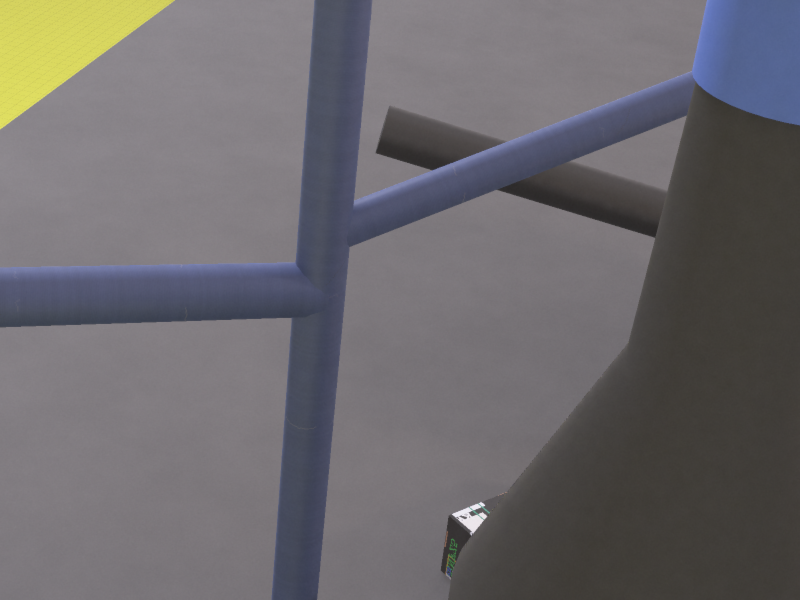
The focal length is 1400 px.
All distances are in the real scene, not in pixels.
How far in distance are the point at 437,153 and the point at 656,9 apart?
0.666m

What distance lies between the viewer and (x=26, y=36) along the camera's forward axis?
11.226ft

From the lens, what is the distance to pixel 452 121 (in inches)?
36.86

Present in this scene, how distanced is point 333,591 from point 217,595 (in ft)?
0.140

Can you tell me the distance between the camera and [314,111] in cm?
28.1

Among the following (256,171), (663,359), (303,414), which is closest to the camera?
(663,359)

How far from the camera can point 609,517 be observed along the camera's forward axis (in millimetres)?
214

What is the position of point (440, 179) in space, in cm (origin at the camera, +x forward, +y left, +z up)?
(30.0, -0.9, 2.6)

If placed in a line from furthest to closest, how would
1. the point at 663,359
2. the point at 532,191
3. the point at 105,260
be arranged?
the point at 105,260 > the point at 532,191 > the point at 663,359

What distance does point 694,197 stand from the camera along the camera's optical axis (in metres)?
0.198

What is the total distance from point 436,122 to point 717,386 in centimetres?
41.4

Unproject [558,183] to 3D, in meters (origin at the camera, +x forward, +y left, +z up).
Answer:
(0.606, -0.069, 0.050)

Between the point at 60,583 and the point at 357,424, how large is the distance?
15.7 centimetres

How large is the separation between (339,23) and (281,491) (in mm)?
116

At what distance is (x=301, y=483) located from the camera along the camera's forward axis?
325 mm

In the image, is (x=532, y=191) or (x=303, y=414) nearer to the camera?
(x=303, y=414)

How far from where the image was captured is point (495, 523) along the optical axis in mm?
240

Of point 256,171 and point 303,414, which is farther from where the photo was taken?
point 256,171

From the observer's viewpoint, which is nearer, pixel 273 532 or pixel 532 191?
pixel 273 532

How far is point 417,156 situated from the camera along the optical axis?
605 millimetres

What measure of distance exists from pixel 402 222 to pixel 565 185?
31.6 cm

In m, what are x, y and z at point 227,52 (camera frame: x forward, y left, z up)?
(1.009, 0.124, 0.178)

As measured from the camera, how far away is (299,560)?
0.336 metres
